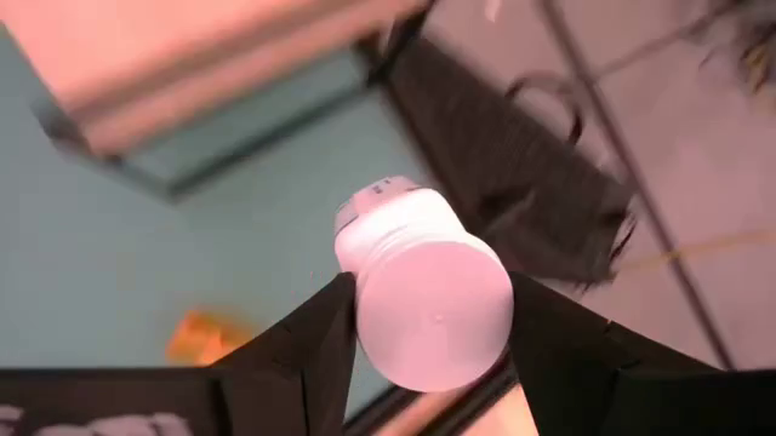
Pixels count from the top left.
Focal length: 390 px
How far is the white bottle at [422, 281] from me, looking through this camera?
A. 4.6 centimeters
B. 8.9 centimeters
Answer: B.
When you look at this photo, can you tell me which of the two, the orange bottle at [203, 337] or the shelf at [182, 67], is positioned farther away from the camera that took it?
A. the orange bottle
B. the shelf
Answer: A.
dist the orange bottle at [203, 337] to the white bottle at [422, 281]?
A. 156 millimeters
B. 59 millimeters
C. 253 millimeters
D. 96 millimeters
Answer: C.
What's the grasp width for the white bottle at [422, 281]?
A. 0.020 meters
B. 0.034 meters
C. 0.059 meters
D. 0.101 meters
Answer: B.
